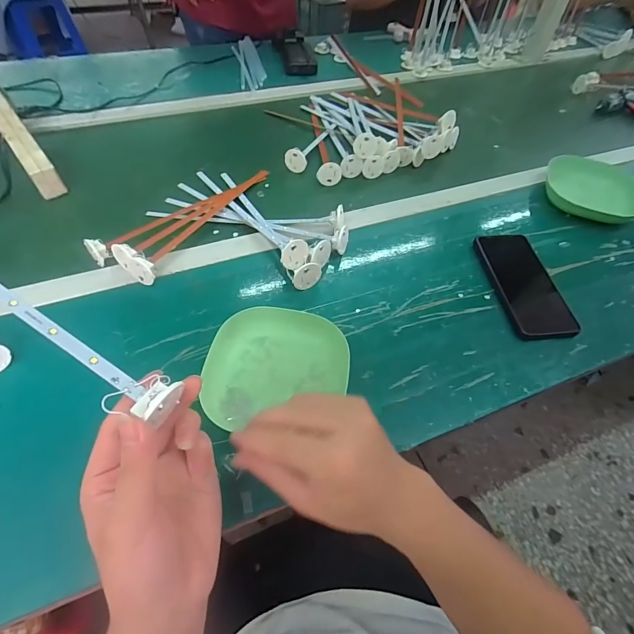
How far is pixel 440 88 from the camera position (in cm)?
97.9

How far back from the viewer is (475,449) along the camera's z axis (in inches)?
44.78

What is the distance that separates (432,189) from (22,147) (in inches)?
25.63

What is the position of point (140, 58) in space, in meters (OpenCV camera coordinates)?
(-0.427, -0.627, 0.879)

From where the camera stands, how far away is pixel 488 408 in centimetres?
39.9

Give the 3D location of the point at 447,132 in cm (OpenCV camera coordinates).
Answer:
(23.3, -33.0, 65.9)

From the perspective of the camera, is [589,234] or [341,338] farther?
[589,234]

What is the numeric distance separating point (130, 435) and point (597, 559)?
4.085 ft

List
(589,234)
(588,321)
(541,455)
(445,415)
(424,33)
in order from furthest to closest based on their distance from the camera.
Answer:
(541,455), (424,33), (589,234), (588,321), (445,415)

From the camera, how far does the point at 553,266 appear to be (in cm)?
51.2

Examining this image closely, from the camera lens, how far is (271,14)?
3.549ft

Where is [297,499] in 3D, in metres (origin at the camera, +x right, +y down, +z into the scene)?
(-0.013, 0.121, 0.252)

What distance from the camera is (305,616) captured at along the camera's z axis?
1.392ft

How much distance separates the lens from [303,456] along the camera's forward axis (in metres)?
0.244

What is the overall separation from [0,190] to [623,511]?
1.600 m

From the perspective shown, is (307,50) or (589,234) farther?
(307,50)

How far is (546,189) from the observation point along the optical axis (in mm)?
617

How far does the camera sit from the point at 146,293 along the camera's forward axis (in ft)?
1.496

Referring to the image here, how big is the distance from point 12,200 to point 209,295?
386mm

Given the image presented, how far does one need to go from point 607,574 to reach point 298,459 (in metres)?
1.160

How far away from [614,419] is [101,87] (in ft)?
5.482

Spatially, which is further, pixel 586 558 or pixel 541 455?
pixel 541 455

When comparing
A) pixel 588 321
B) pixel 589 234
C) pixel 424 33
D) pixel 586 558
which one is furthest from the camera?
pixel 586 558
